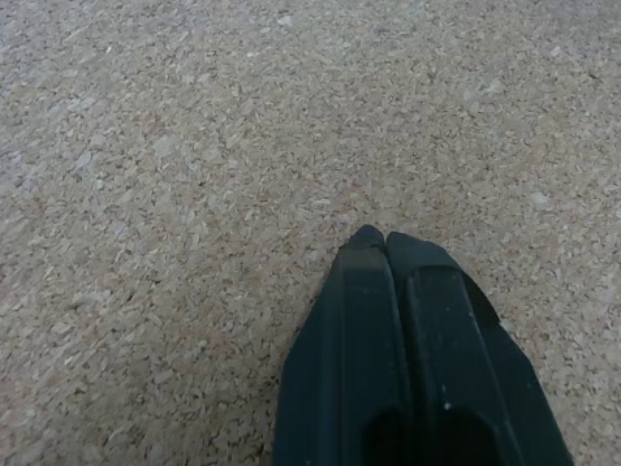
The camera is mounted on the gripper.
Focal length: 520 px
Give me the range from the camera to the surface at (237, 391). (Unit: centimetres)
Roughly 9 cm.

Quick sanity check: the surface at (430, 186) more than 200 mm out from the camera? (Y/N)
N.

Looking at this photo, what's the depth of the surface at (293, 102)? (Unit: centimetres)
Roughly 13 cm.

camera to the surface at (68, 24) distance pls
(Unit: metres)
Roughly 0.14 m.

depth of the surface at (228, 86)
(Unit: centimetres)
Roughly 13 cm.

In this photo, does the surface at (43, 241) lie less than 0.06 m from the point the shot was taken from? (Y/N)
N.

